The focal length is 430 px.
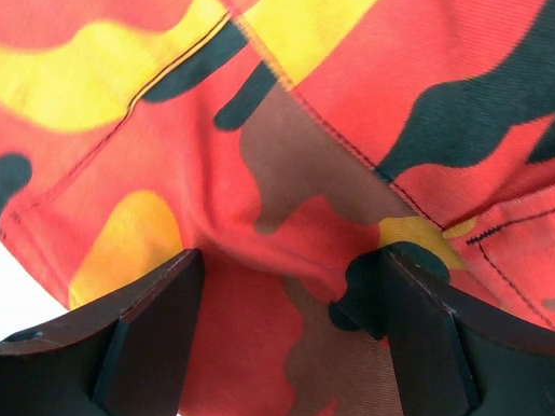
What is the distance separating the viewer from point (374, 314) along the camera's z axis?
0.138 metres

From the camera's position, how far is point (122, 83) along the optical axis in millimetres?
135

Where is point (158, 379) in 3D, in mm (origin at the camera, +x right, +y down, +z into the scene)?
(-29, 42, 105)

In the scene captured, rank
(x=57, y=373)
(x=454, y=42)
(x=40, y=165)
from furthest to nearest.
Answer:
(x=40, y=165) > (x=454, y=42) > (x=57, y=373)

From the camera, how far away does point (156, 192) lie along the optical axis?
142 millimetres

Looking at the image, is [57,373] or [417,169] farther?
[417,169]

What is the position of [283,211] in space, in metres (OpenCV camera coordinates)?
(0.002, 0.001, 0.136)

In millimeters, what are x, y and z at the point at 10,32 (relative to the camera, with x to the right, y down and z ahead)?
(-88, -58, 140)

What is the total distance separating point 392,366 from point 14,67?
6.32 inches

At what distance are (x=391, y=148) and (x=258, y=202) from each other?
0.044 m

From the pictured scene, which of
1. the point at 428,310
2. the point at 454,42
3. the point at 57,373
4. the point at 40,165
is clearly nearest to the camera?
the point at 57,373

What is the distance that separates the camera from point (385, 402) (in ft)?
0.468

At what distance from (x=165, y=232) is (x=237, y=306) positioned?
0.117 ft

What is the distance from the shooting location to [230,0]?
0.416ft

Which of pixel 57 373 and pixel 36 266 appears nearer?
pixel 57 373

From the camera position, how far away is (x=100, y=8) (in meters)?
0.133

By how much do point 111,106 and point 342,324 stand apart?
10.5 cm

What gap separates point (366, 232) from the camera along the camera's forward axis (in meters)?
0.133

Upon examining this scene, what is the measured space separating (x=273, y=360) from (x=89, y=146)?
97mm

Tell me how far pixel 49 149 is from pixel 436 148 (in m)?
0.126

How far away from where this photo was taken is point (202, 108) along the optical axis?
0.434ft

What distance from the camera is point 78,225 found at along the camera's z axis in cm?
14.9

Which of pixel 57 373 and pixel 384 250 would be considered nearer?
pixel 57 373
